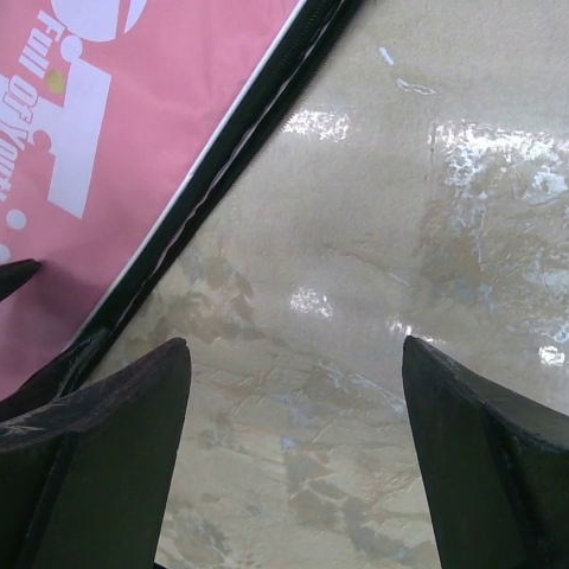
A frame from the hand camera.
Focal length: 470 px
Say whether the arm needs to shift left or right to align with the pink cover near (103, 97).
left

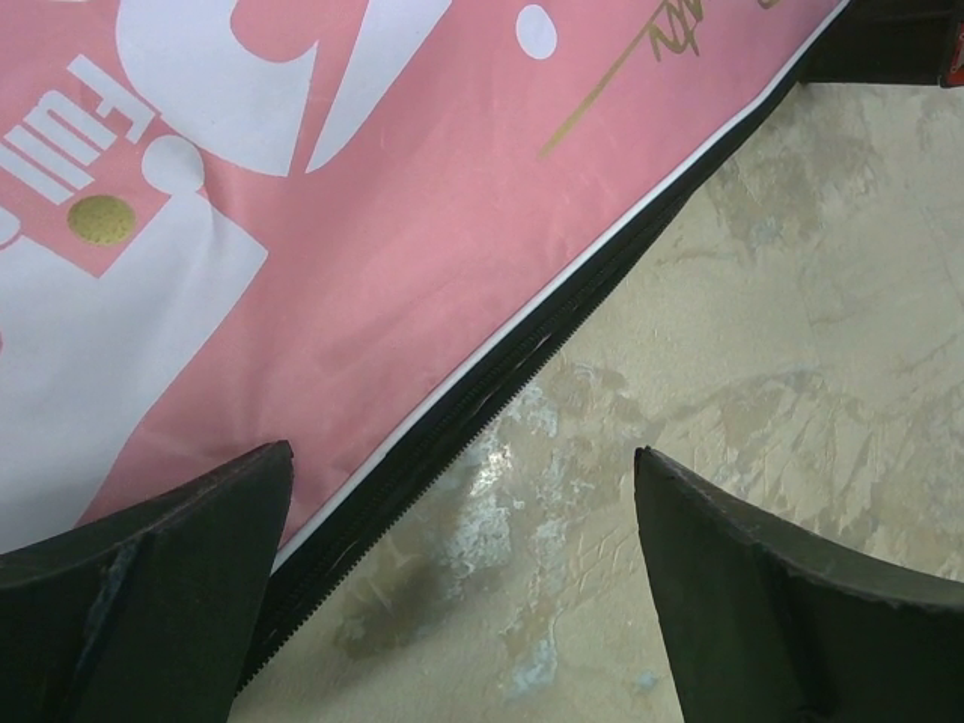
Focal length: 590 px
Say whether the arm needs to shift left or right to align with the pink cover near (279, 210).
left

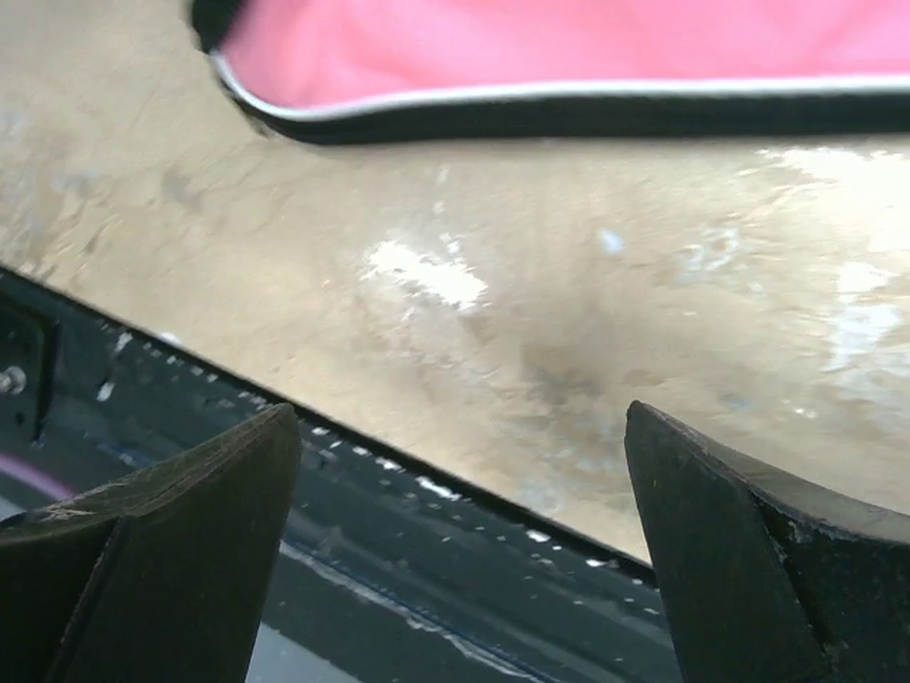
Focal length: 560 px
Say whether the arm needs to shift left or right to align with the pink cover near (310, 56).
left

